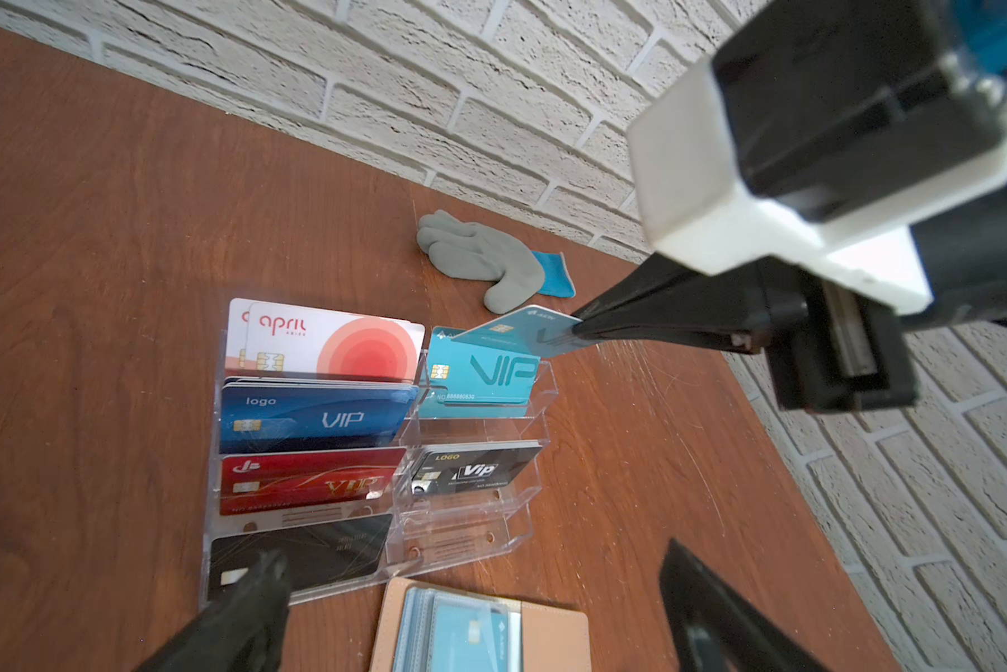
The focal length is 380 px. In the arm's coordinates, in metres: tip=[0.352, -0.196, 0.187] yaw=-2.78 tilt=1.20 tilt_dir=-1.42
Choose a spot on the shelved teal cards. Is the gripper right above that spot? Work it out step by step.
Shelved teal cards: at (484, 379)
Where the gripper would land: (328, 632)
Offset right in the picture ≈ 0.054 m
Offset up in the picture ≈ 0.124 m
Picture right, in the arm's axes = (cos(yaw), sin(yaw)) = (cos(-2.78), sin(-2.78)) = (-0.935, -0.354)
Picture up, in the arm's axes = (-sin(yaw), cos(yaw)) = (0.354, -0.935)
Move = offset right · picture right + offset up · picture up = 0.054 · (-0.935, -0.354) + 0.124 · (0.354, -0.935) = (-0.007, -0.135) m
Target = tip + move = (0.352, -0.196) + (-0.007, -0.135) = (0.345, -0.331) m
Distance to move = √((-0.007)² + (-0.135)²) = 0.135 m
Lined up (within 0.02 m)? 0.135 ≥ 0.02, so no
